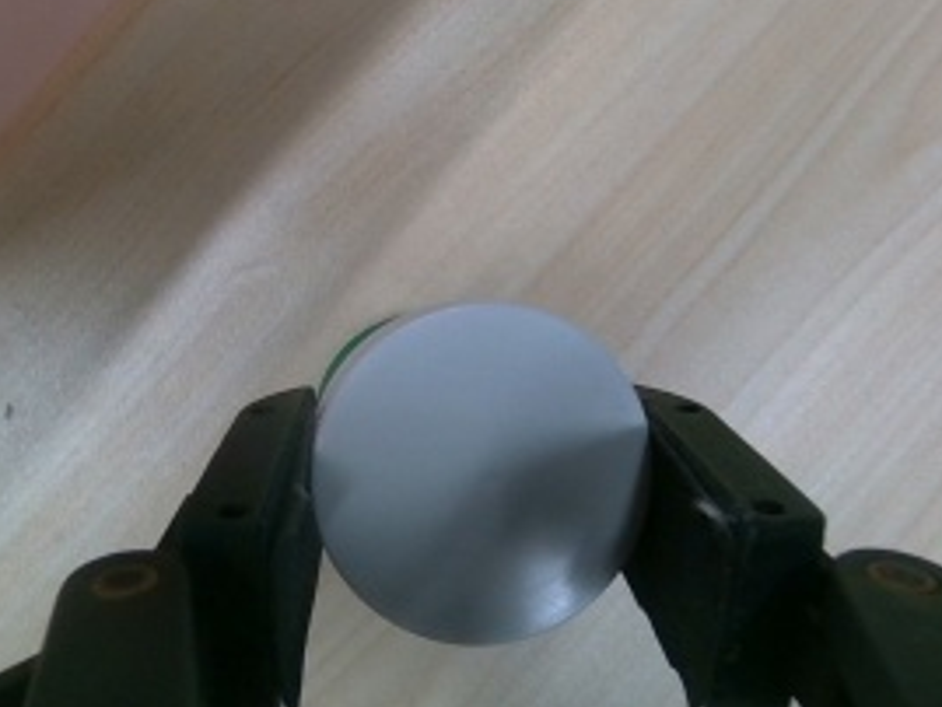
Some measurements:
Determine the physical width of the grey disc.
1.4 in.

What's the range from the camera to the grey disc?
3.2 in.

